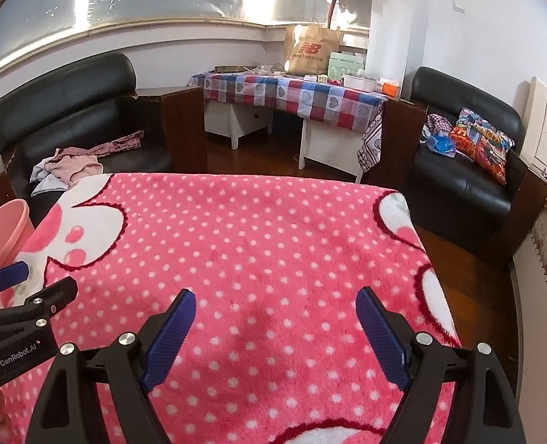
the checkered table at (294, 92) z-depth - 42.5 inches
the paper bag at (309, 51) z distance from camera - 47.9 inches
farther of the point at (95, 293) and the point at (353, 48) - The point at (353, 48)
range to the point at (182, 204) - 10.7 inches
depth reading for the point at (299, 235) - 9.6 inches
